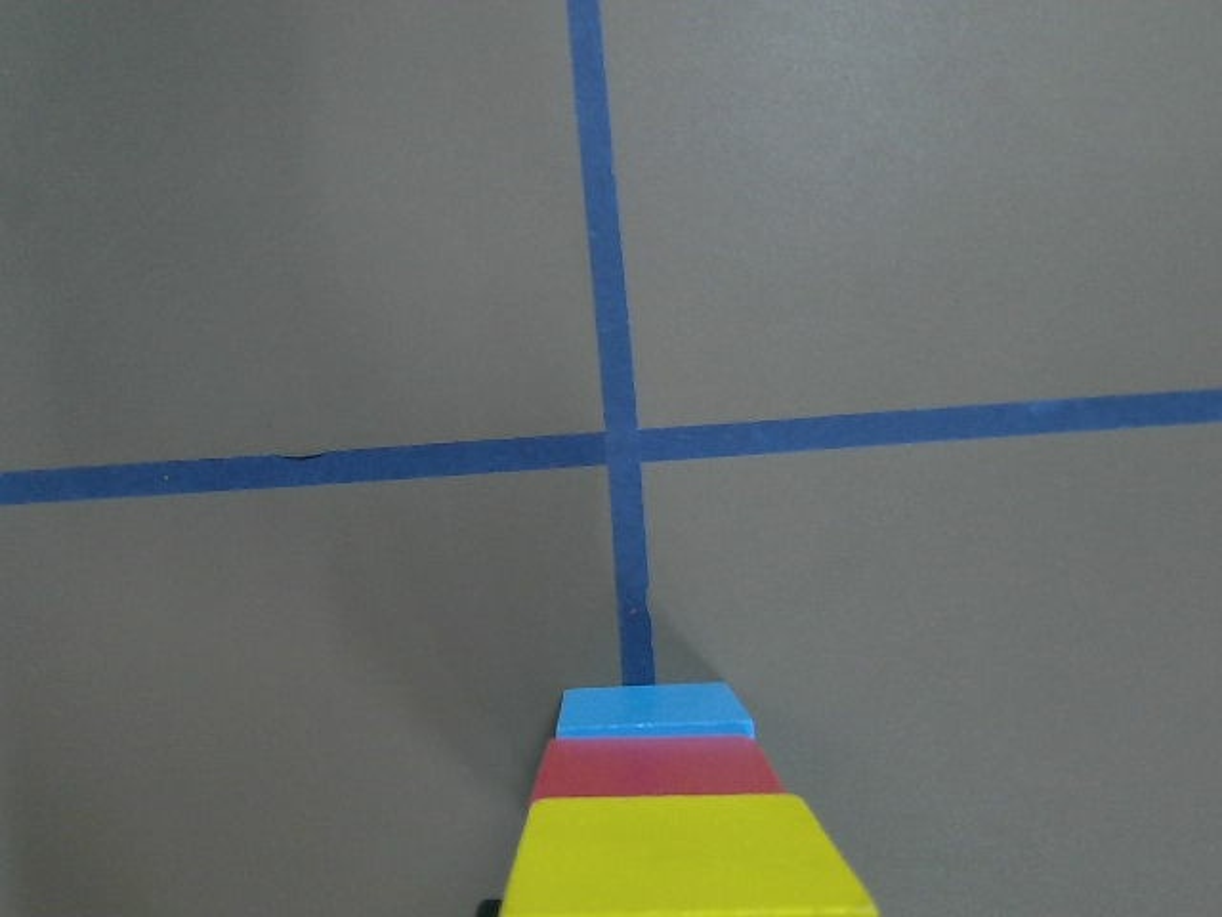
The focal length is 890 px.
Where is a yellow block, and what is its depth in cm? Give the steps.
Position in the image: (596, 854)
Endpoints: (518, 855), (841, 855)
Size in pixels = 841 − 518 = 323 px
Physical size ≈ 5.4 cm
Depth = focal length × physical size / size in pixels = 890 × 5.4 / 323 = 14.9 cm
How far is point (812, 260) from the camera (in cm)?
26.7
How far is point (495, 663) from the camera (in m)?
0.262
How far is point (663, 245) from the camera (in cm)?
26.7
